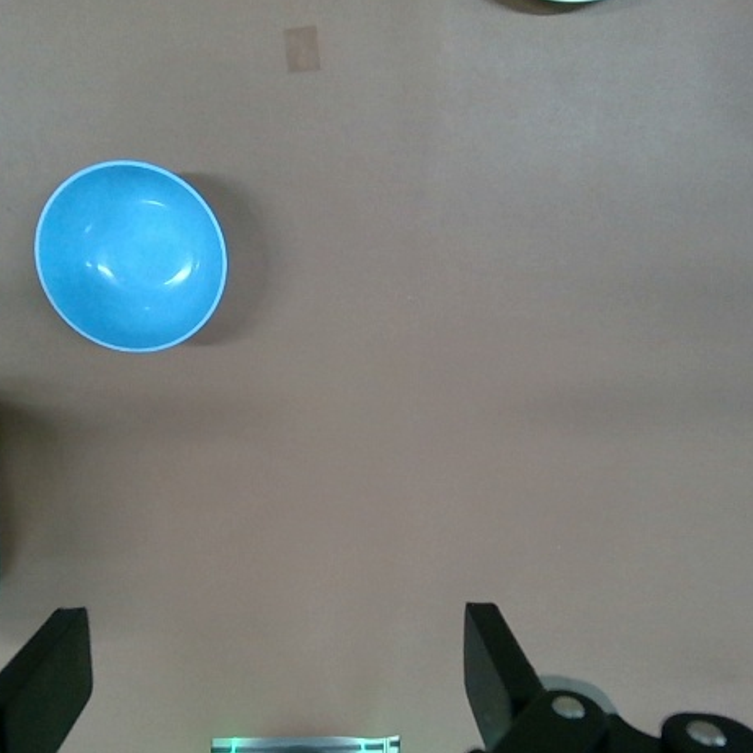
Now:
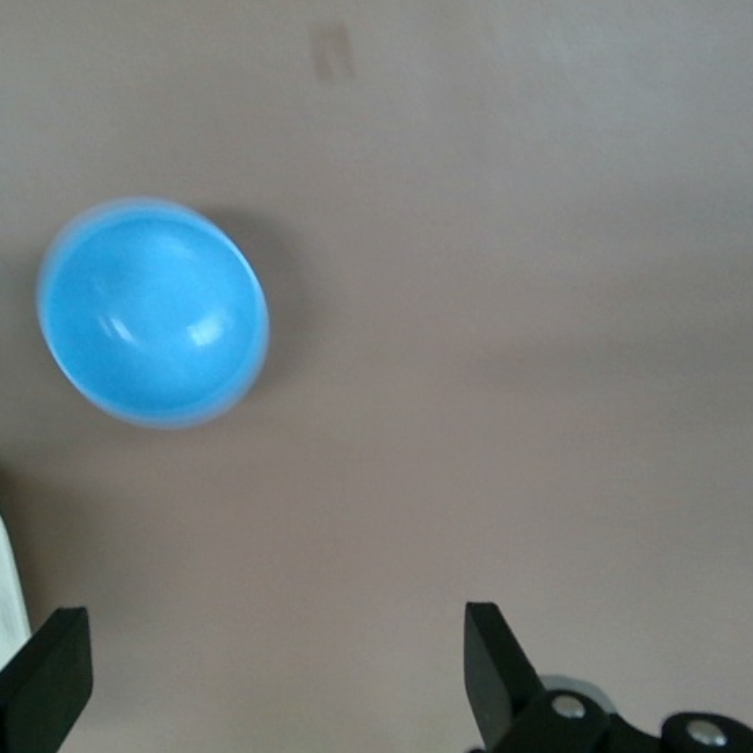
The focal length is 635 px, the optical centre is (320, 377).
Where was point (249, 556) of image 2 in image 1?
[200, 491]
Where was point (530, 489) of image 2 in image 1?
[455, 450]
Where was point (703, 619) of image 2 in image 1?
[607, 588]
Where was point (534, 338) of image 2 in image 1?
[465, 313]
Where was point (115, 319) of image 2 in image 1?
[98, 257]
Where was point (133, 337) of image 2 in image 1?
[113, 278]
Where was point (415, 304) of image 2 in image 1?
[362, 273]
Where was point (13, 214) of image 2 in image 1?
[19, 163]
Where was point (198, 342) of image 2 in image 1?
[169, 284]
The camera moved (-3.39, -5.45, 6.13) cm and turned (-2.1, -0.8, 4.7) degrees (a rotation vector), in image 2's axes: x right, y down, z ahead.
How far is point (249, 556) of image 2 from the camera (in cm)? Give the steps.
Same point in image 1: (200, 491)
Lens distortion: small
Without the rotation = (200, 491) rotated by (2.1, 0.8, -4.7) degrees = (219, 476)
Disparity in y = 476 - 556 = -80 px
Pixels from centre = 476 - 377 = 99 px
Depth = (focal length * move down - pixels from centre * move ahead) / disparity = (635 * (-5.45) - 99 * 6.13) / (-80) = (-3460.75 - 606.87) / (-80) = -4067.62 / (-80) = 50.8 cm
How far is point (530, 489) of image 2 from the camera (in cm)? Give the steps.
Same point in image 1: (455, 450)
Lens distortion: small
Without the rotation = (455, 450) rotated by (2.1, 0.8, -4.7) degrees = (468, 415)
Disparity in y = 415 - 489 = -74 px
Pixels from centre = 415 - 377 = 38 px
Depth = (focal length * move down - pixels from centre * move ahead) / disparity = (635 * (-5.45) - 38 * 6.13) / (-74) = (-3460.75 - 232.94) / (-74) = -3693.69 / (-74) = 49.9 cm
